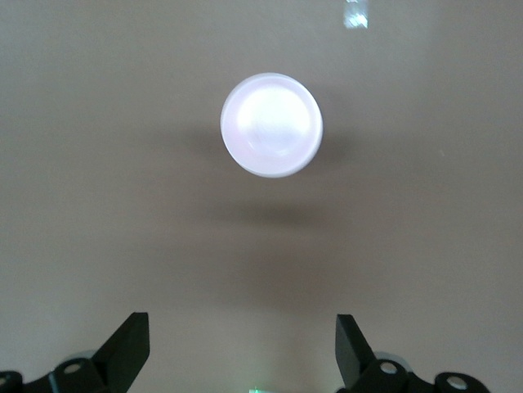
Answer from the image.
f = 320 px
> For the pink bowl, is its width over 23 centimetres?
No
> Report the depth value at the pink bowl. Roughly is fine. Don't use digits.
Forty-two centimetres
